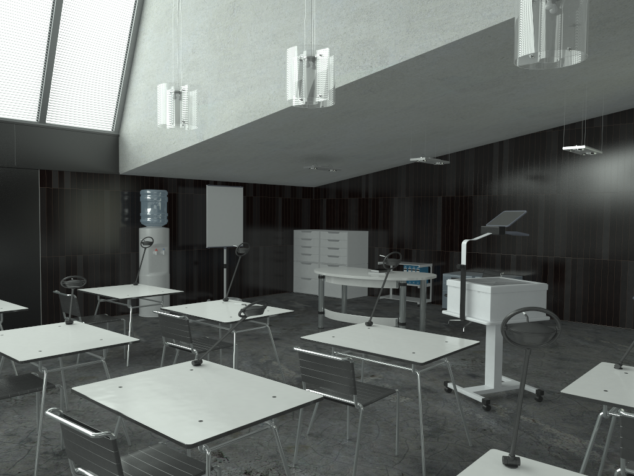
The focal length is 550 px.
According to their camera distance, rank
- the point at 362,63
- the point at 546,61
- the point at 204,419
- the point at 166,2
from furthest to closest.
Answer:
the point at 166,2, the point at 362,63, the point at 546,61, the point at 204,419

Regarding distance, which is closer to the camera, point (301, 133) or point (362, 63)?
point (362, 63)

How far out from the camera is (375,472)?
3.10m

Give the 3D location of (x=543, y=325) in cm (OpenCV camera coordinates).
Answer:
(59, 23, 144)

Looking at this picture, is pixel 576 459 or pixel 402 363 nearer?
pixel 576 459

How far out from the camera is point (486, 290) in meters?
4.01

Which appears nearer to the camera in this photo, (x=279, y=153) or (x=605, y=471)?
(x=605, y=471)

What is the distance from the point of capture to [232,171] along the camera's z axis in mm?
8281

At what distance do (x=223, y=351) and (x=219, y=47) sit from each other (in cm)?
336

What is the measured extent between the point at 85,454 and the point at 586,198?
7.08 metres

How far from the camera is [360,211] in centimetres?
990

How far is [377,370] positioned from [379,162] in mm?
4455

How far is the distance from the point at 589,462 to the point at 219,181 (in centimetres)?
691

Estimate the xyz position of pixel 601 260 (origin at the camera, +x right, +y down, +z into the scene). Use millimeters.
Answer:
(3761, 291, 7258)

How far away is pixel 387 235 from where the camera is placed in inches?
375

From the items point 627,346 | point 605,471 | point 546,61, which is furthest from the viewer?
point 627,346

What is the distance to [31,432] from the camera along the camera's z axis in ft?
11.8

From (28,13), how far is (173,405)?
596cm

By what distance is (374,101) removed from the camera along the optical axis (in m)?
5.55

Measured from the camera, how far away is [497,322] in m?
3.99

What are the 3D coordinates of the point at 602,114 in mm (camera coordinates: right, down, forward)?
(3739, -1608, 7185)

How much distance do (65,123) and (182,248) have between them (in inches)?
95.9

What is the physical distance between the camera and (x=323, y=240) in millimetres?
9726
